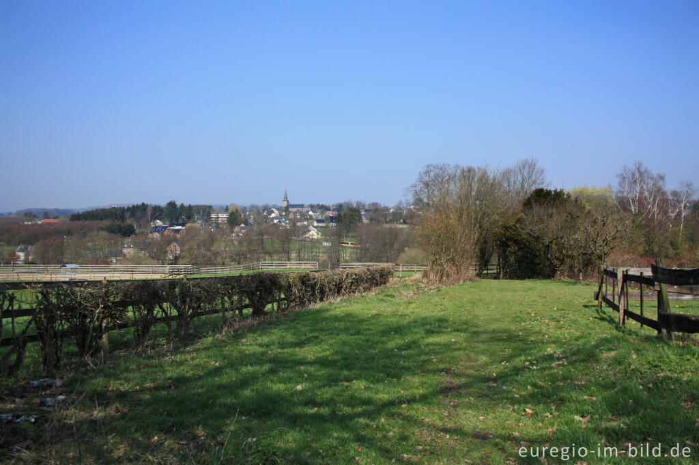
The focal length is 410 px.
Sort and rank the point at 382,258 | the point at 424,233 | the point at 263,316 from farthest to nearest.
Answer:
the point at 382,258, the point at 424,233, the point at 263,316

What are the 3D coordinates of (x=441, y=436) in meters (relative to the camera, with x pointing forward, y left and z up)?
(4.56, -1.03, -2.27)

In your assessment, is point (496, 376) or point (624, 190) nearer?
point (496, 376)

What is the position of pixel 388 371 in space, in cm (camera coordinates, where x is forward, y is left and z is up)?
(698, -66, -238)

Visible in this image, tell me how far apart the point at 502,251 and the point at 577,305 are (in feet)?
71.3

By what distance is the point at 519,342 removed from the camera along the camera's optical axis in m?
8.67

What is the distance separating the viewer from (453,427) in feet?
15.7

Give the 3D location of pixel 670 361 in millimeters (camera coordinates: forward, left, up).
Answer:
(5195, -4080, -1634)

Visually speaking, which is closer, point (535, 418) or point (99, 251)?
point (535, 418)

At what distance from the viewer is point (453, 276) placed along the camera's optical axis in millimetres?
25641

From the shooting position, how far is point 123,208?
68188 millimetres

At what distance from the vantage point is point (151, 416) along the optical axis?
4.84m

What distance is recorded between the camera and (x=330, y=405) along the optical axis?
213 inches

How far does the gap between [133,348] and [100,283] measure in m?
1.49

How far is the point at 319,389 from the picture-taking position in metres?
5.95

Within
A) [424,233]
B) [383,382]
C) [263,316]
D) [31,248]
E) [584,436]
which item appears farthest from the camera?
[31,248]

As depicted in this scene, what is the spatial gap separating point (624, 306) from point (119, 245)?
5138cm

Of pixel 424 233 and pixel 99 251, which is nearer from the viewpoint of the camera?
pixel 424 233

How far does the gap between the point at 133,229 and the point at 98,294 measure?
5370 centimetres

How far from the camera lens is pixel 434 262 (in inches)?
1021

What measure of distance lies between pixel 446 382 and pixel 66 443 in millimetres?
4963

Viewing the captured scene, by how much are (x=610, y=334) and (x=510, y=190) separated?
38.7 meters

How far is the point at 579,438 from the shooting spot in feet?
13.2
